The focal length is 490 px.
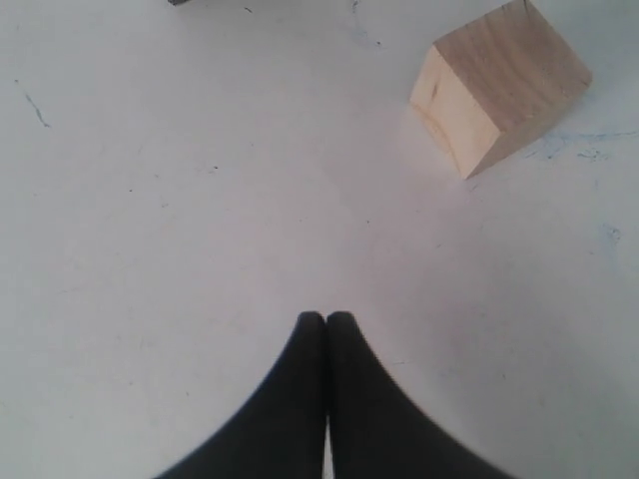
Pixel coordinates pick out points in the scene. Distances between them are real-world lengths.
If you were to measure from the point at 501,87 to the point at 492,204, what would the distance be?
0.241 ft

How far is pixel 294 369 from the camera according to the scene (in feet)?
0.289

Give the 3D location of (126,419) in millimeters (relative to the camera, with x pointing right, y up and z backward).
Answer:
(-98, -103, -252)

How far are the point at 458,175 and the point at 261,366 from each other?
0.158 meters

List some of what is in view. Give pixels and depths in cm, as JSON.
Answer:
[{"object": "cube", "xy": [494, 84], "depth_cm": 24.2}]

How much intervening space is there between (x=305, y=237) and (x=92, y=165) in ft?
0.444

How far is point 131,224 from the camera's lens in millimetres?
285

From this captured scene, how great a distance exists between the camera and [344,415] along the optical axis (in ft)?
0.248

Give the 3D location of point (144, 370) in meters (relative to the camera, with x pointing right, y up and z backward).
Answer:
(-0.091, -0.080, -0.259)

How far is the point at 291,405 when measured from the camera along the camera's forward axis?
77 millimetres

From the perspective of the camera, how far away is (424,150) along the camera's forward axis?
0.298 metres

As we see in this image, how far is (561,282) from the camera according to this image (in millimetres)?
273

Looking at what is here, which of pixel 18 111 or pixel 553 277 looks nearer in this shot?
pixel 553 277

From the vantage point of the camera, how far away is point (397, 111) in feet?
1.005

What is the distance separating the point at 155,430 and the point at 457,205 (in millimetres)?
203

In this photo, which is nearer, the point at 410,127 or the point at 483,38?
the point at 483,38

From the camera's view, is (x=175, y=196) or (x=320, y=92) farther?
(x=320, y=92)

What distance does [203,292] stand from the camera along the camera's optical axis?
0.272 metres
